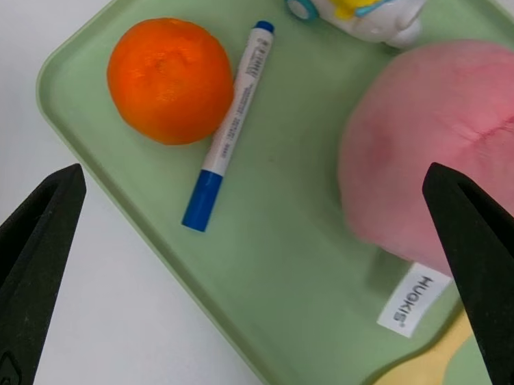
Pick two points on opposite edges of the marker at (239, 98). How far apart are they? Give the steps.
Real size ~ 14.5 cm
Edge pixels: (192, 229), (267, 22)
Size in pixels = sqrt((267 - 192)**2 + (229 - 22)**2) = 220 px
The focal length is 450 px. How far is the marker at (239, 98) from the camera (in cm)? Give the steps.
Depth = focal length * real size / size in pixels = 450 * 14.5 / 220 = 29.7 cm
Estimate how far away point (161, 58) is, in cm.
23.2
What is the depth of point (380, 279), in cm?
27.8
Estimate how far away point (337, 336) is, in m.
0.28
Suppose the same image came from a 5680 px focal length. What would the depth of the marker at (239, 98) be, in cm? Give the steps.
Depth = focal length * real size / size in pixels = 5680 * 14.5 / 220 = 374.4 cm
